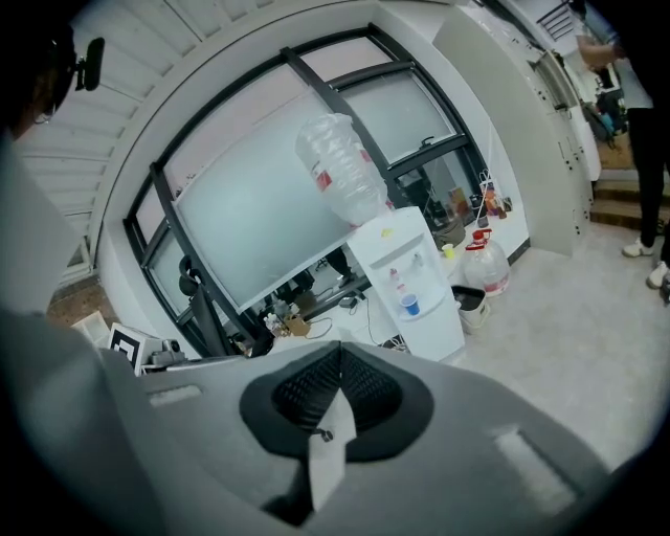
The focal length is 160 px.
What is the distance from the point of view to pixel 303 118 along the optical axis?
98.3 centimetres

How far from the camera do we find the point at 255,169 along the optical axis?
107.1cm

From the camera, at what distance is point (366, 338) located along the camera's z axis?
102.3 centimetres

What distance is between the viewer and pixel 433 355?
2.363 ft

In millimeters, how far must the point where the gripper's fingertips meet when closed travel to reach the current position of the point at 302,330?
1160

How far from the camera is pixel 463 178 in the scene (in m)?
1.21

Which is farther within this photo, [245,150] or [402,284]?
[245,150]

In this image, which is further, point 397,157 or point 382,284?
point 397,157

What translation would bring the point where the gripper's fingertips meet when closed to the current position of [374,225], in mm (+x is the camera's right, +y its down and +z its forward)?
(147, -203, 477)

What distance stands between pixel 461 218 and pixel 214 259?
88.72 inches

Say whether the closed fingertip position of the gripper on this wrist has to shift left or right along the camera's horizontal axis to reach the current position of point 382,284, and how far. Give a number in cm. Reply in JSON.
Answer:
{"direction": "right", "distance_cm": 18.9}

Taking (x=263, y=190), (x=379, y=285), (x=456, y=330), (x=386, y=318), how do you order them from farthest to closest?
(x=263, y=190), (x=386, y=318), (x=456, y=330), (x=379, y=285)

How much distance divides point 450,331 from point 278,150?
1.66 m

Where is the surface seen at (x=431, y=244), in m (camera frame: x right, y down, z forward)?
(0.373, -0.082, 0.570)

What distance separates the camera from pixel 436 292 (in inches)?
25.19

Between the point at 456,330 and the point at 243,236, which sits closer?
the point at 456,330

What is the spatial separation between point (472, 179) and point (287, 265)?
1.90 meters

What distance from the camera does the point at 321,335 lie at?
3.405 feet

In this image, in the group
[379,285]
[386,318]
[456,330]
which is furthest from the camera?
[386,318]

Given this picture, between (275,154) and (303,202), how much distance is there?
1.505 feet

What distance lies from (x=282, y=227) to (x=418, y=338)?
1.17 m

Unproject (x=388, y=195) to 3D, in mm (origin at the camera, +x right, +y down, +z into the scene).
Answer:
(375, -510, 1071)

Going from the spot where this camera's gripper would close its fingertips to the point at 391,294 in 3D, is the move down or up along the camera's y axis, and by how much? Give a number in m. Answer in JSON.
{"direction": "down", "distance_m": 0.072}

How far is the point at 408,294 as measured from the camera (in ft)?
2.12

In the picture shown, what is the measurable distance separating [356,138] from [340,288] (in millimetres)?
1139

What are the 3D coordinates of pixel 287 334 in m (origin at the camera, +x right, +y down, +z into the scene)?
(-0.429, 0.594, 1.258)

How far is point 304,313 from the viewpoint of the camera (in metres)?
1.37
